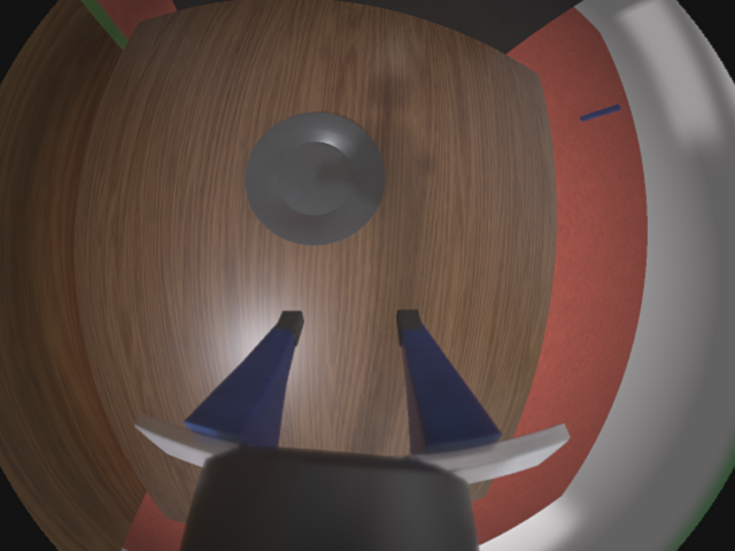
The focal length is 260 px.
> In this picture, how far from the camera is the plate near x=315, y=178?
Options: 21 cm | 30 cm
30 cm
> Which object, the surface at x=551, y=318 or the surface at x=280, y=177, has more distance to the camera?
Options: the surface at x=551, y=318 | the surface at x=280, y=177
the surface at x=551, y=318
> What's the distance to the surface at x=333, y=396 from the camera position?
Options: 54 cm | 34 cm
34 cm
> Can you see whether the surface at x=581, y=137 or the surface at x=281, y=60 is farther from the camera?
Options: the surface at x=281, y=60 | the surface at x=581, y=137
the surface at x=581, y=137
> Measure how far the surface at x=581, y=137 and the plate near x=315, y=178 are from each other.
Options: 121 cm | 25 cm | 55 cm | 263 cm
263 cm
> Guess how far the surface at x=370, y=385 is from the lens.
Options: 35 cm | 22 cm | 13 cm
35 cm
